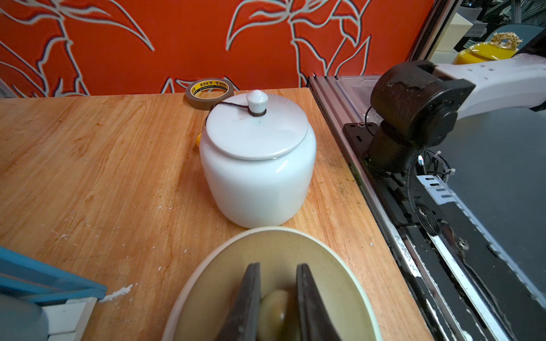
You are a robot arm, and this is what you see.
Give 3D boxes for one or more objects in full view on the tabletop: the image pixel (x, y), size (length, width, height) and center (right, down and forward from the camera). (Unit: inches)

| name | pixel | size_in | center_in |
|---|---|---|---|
| white ceramic jar | [258, 170] | [4.2, 3.5, 5.1] | [-0.5, -0.1, 8.4] |

